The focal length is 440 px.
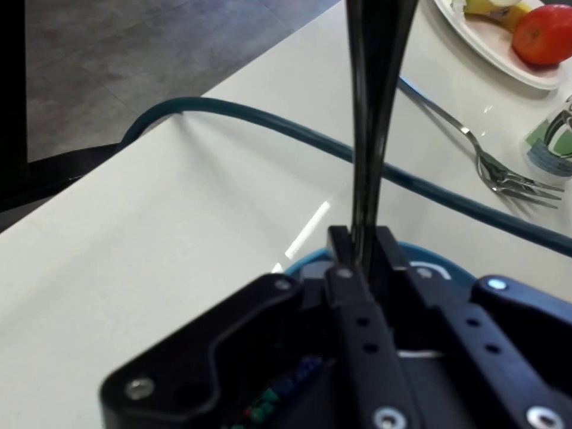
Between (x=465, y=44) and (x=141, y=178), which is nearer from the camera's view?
(x=141, y=178)

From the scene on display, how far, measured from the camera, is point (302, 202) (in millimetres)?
281

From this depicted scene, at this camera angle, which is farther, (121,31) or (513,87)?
(121,31)

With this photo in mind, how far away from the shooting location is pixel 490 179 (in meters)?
0.39

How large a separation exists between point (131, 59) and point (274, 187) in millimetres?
1318

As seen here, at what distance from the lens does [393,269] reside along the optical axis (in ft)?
0.45

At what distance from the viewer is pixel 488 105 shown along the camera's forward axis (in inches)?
18.21

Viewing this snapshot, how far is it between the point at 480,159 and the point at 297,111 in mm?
187

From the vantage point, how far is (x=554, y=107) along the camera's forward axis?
1.751 feet

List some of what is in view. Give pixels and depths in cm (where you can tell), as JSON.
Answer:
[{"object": "spoon", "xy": [375, 107], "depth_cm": 13.6}, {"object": "teal cable", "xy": [275, 123]}]

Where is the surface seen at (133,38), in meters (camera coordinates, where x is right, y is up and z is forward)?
(-0.509, 0.587, 1.450)

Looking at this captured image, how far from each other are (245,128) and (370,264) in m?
0.16

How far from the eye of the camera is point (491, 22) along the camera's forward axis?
22.64 inches

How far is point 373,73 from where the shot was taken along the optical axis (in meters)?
0.13

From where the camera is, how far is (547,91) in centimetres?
54.9

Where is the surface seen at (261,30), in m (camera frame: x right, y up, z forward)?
(-0.099, 0.754, 1.790)

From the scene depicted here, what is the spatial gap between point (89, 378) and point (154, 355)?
111 mm

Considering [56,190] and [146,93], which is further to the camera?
[146,93]
